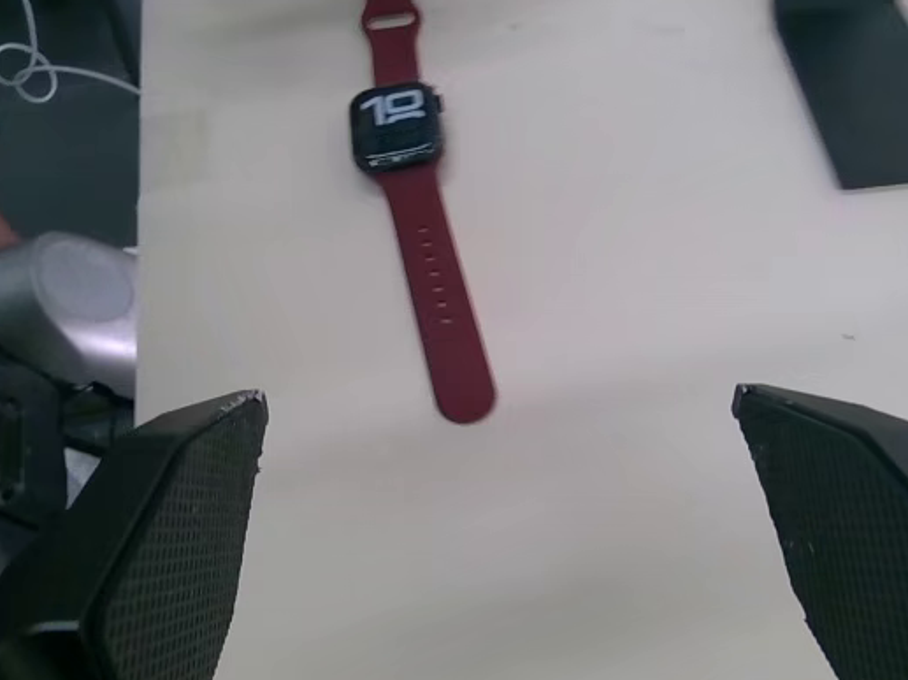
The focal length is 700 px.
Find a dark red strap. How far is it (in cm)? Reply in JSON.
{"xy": [454, 354], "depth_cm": 22.4}
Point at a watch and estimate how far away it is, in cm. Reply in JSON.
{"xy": [394, 116], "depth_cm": 26.2}
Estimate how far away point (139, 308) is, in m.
0.247
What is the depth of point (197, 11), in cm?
31.8
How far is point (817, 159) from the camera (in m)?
0.252
